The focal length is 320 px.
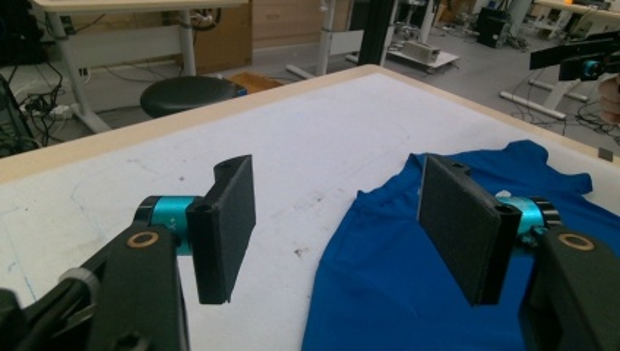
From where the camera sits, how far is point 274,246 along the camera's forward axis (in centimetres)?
28.6

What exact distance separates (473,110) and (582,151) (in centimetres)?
19.1

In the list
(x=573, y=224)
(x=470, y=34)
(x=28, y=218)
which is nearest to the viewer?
(x=28, y=218)

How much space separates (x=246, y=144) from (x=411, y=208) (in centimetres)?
22.0

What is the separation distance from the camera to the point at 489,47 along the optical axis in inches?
153.63

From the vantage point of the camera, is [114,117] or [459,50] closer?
[114,117]

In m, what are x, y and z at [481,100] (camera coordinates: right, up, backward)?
(1.347, 0.591, -2.478)

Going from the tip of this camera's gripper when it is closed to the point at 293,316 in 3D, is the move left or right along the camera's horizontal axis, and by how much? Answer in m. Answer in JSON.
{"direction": "left", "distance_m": 0.023}

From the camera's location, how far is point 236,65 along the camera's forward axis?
246.2cm

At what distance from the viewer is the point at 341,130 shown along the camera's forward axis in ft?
1.54

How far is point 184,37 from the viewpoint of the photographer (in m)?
1.72

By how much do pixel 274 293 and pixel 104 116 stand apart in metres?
1.83

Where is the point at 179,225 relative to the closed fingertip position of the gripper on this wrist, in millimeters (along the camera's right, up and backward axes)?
(-42, -11, 34)

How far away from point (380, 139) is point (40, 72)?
234.9cm

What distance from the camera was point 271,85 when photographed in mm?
2020

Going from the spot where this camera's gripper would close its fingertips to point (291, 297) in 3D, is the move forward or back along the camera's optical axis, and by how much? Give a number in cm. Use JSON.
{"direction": "forward", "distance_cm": 13.6}

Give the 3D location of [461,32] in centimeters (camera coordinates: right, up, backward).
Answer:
(200.6, 189.3, -418.5)

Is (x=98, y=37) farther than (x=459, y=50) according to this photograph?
No

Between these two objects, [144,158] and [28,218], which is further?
[144,158]

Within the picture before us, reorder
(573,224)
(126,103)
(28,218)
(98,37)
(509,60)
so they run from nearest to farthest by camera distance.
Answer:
1. (28,218)
2. (573,224)
3. (98,37)
4. (126,103)
5. (509,60)

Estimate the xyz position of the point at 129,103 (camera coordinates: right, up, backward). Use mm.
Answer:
(-1045, 418, -1823)

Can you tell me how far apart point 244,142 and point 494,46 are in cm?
441.5

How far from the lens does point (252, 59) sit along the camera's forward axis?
255.3 cm

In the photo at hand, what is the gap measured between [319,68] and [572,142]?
6.365ft

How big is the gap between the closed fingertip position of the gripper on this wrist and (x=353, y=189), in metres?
0.26

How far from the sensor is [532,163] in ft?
1.47

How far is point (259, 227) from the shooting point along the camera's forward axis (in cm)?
30.3
